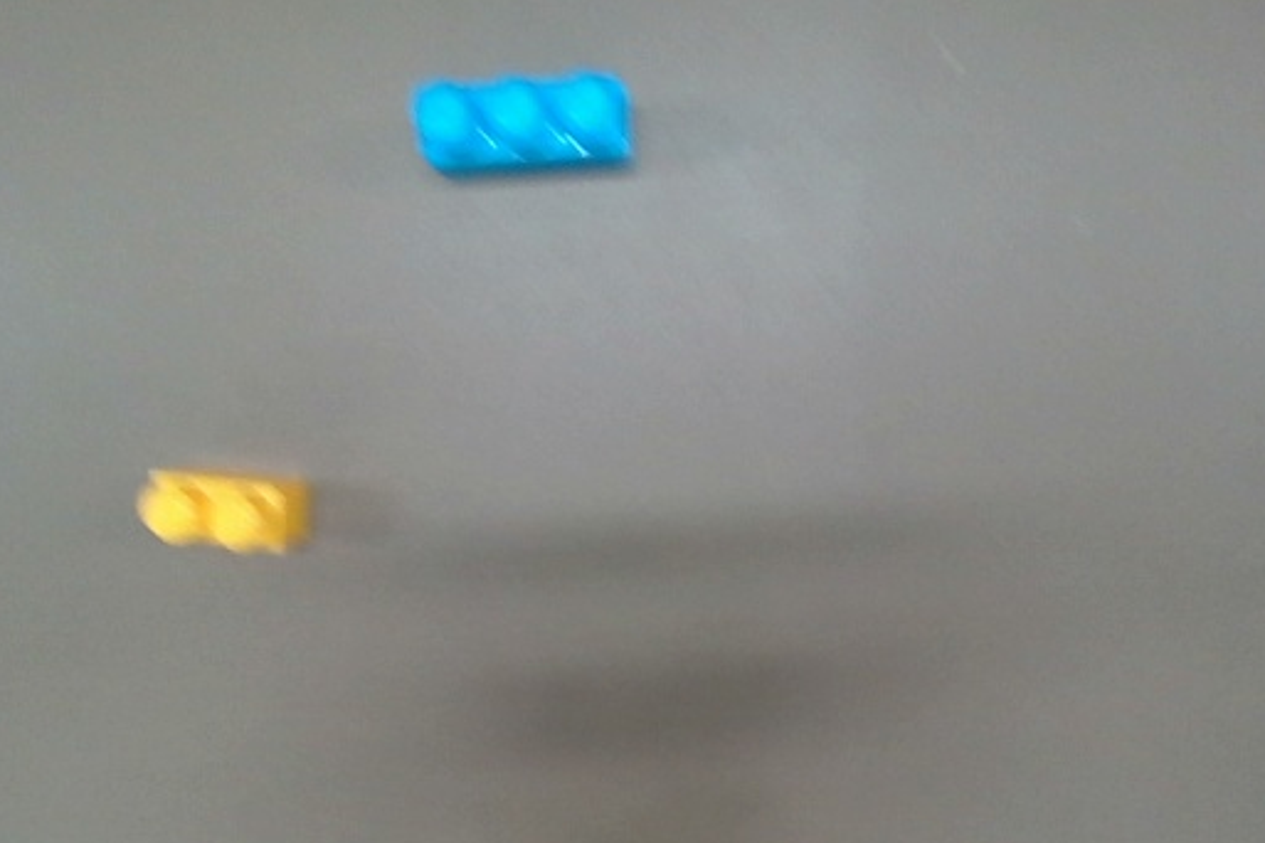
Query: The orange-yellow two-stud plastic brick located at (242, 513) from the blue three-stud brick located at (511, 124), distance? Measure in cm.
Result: 21.9 cm
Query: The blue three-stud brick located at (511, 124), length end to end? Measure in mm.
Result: 93 mm
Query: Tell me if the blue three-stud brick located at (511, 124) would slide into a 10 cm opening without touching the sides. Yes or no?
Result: Yes
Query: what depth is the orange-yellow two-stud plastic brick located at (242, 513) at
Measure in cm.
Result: 45.6 cm
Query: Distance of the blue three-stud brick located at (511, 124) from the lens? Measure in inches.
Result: 16.5 in
